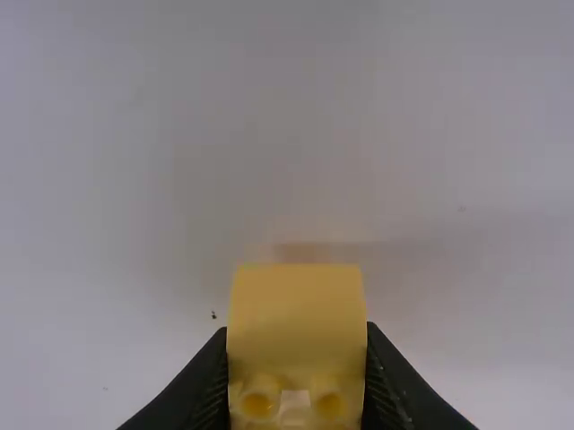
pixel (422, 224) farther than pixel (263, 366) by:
2.2 centimetres
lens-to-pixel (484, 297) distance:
11.6 centimetres
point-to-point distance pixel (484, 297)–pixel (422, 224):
4.0 centimetres
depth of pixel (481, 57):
7.9 centimetres
